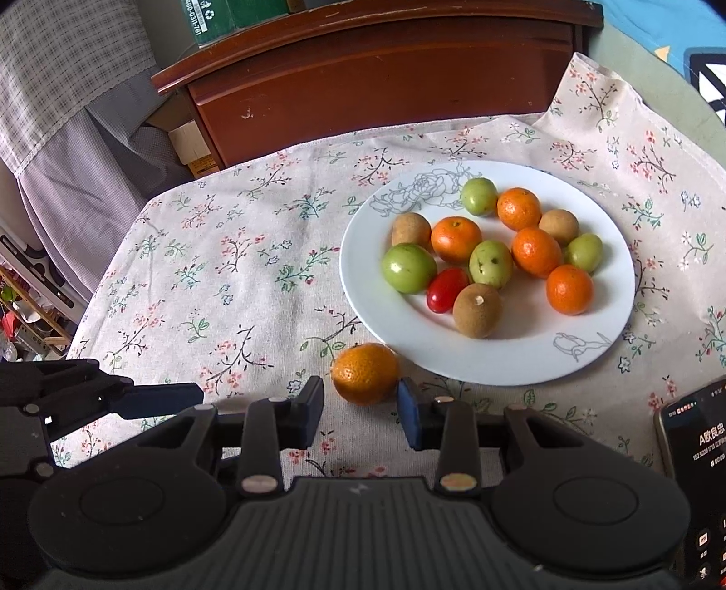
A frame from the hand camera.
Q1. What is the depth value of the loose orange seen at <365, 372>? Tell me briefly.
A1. 157mm.

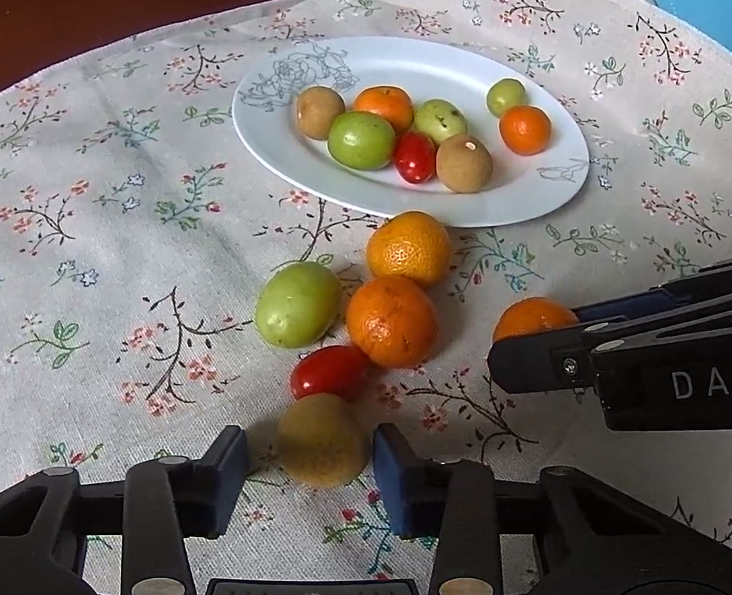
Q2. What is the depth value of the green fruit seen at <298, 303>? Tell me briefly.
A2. 180mm.

